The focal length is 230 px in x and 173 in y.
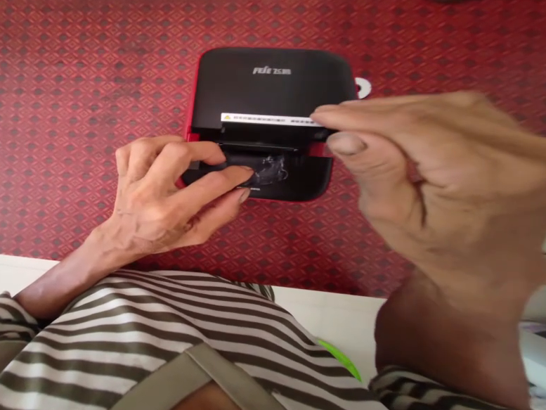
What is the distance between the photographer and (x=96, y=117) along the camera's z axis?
0.219 meters

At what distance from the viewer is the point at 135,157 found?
0.128 metres

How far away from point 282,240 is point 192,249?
115 mm

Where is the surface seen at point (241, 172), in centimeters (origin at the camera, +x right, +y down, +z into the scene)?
(-1.9, -3.0, 17.6)

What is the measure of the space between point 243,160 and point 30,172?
27.4cm

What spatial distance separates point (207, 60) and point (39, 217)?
30.7 centimetres

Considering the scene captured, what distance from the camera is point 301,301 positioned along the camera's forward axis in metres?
1.305

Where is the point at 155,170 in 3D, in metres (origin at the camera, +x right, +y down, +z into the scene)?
(-0.067, -0.028, 0.131)

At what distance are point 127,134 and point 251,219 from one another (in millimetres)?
218

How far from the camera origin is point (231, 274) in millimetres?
322

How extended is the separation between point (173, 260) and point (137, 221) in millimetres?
169

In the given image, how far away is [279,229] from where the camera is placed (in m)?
0.340

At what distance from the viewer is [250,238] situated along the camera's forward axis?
0.326 meters

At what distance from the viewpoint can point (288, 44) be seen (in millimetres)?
309

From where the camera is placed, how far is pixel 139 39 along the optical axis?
0.746 ft

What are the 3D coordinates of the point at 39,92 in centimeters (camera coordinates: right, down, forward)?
(-27.3, -19.5, 18.1)

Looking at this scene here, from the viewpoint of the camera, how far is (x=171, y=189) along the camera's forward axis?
14.5 cm
